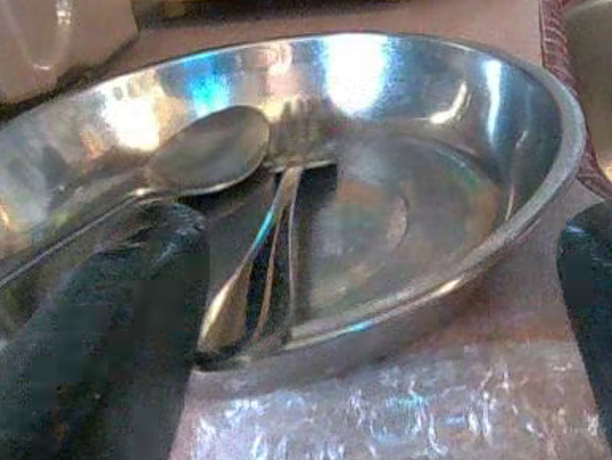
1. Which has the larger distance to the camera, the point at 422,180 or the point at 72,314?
The point at 422,180.
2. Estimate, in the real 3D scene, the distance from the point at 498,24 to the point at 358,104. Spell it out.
Fifteen centimetres.
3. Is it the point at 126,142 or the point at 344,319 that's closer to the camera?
The point at 344,319.
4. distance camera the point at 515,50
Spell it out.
Thirty centimetres.
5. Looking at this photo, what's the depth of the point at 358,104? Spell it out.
Twenty-three centimetres.
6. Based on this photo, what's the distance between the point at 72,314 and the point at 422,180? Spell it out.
Fifteen centimetres.
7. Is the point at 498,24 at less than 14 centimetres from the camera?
Nope.
